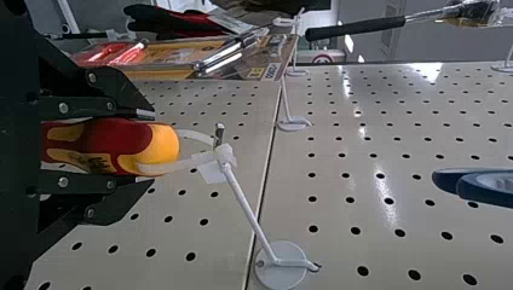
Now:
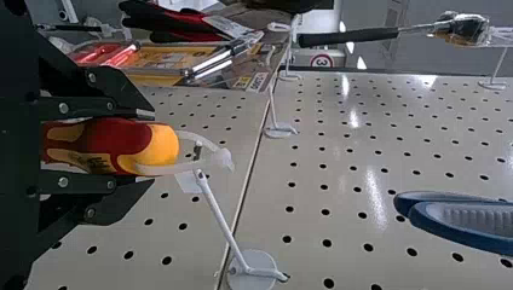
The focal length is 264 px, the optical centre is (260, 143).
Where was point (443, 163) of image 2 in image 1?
[466, 146]
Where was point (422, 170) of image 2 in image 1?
[446, 154]
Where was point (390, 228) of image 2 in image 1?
[420, 213]
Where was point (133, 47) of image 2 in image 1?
[141, 45]
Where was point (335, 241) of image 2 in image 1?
[364, 228]
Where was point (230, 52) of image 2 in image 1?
[240, 45]
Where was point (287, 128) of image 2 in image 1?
[301, 121]
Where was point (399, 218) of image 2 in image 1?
[429, 202]
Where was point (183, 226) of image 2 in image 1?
[204, 221]
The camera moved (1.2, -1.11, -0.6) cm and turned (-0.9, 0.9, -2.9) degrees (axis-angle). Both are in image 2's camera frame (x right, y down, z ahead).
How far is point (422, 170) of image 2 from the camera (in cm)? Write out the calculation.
Match in image 1: (446, 154)
Lens distortion: small
Without the rotation = (446, 154) rotated by (0.9, -0.9, 2.9) degrees = (439, 159)
Shift in x = 439 - 422 = 17 px
Pixels from centre = 439 - 260 = 179 px
Depth = (focal length * move right - pixels from centre * move ahead) / shift = (264 * 1.2 - 179 * (-0.6)) / 17 = (316.8 - (-107.4)) / 17 = 424.2 / 17 = 25.0 cm
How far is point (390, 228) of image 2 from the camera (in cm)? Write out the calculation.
Match in image 1: (420, 213)
Lens distortion: small
Without the rotation = (420, 213) rotated by (0.9, -0.9, 2.9) degrees = (410, 216)
Shift in x = 410 - 390 = 20 px
Pixels from centre = 410 - 260 = 150 px
Depth = (focal length * move right - pixels from centre * move ahead) / shift = (264 * 1.2 - 150 * (-0.6)) / 20 = (316.8 - (-90)) / 20 = 406.8 / 20 = 20.3 cm
